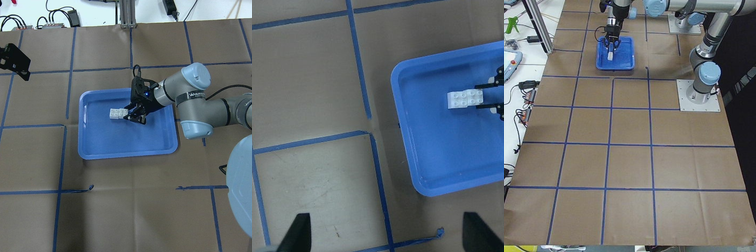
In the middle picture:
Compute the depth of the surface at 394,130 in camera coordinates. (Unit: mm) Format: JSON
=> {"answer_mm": 506}
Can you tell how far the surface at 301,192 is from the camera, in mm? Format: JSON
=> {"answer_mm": 492}
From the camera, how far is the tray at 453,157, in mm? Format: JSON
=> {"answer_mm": 517}
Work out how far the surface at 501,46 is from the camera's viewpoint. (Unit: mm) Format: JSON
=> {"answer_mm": 488}
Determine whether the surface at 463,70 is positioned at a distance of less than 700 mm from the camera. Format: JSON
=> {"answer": true}
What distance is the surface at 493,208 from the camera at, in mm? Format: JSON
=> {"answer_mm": 527}
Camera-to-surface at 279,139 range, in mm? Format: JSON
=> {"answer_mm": 486}
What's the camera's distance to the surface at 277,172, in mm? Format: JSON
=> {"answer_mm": 487}
